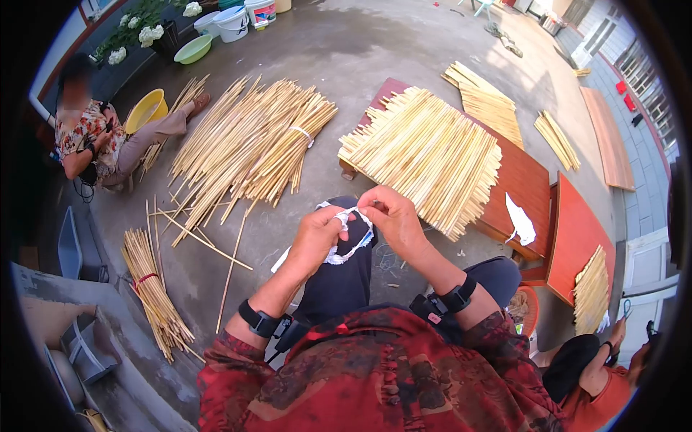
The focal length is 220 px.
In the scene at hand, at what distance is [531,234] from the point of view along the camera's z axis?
0.602m

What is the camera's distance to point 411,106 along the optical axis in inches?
28.85

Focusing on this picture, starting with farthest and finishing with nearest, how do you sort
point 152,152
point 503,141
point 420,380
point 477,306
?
point 152,152 → point 503,141 → point 477,306 → point 420,380

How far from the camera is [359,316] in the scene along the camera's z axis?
15.09 inches

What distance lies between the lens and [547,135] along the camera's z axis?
958 millimetres

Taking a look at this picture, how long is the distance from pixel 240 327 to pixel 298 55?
1439mm

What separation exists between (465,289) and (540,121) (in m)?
1.595

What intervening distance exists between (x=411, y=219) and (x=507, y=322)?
0.741 feet

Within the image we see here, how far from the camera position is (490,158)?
0.690 meters

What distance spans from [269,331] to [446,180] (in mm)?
637

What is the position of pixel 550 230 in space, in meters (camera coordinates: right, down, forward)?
(0.850, 0.069, 0.625)

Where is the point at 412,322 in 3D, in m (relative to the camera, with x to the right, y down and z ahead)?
(0.126, 0.208, 0.375)

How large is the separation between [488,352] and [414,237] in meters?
0.211

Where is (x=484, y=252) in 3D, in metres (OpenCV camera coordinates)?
(0.594, 0.166, 0.810)

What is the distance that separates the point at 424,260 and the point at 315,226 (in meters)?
0.161

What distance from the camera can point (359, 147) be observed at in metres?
0.675

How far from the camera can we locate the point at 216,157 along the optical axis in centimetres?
83.3

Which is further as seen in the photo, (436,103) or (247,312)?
(436,103)

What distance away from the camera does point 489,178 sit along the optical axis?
67.3cm

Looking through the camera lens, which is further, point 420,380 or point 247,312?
point 247,312

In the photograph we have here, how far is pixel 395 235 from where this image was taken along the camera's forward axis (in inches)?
11.65

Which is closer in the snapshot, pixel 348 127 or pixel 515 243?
pixel 515 243

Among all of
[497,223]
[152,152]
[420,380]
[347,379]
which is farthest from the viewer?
[152,152]
